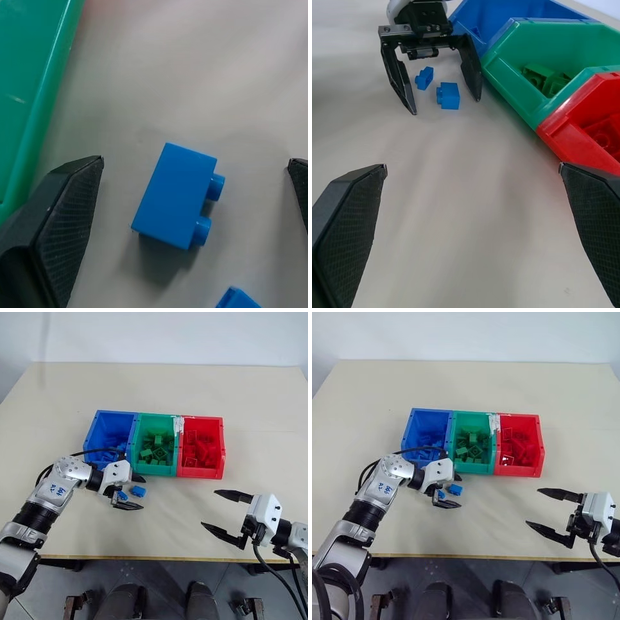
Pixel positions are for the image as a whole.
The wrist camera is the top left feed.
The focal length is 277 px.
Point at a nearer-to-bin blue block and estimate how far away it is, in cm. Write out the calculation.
Position in the image: (173, 197)
Endpoints: (164, 242), (198, 152)
Size in the image = √((198 − 164)² + (242 − 152)²) = 96 px
True size ≈ 3.1 cm
Distance from the camera = focal length × true size ÷ size in the image = 277 × 3.1 ÷ 96 = 8.9 cm
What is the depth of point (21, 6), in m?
0.086
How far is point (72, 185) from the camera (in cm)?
7.2
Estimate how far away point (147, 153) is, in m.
0.108
